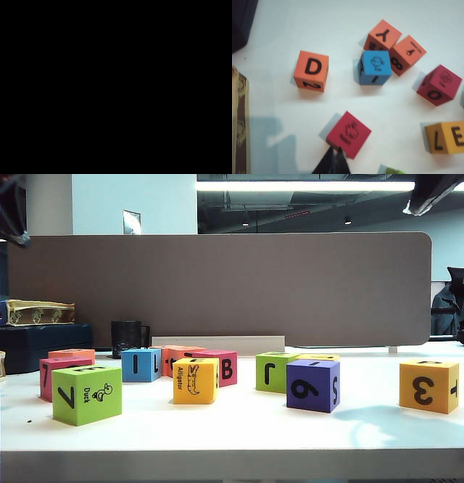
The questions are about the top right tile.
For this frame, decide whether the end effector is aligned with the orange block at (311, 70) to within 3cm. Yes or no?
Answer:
no
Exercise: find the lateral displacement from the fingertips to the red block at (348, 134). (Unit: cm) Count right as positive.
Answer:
0.5
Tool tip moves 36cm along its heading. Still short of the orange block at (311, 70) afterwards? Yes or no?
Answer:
no
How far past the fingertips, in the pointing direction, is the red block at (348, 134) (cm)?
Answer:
11.8
